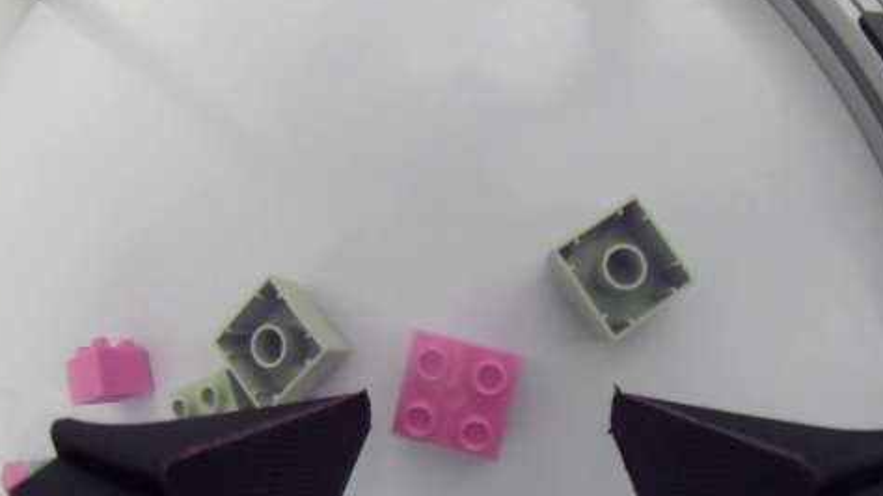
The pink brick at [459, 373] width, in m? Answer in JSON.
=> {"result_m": 0.030}
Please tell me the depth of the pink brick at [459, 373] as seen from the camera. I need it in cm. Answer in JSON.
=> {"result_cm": 11.6}
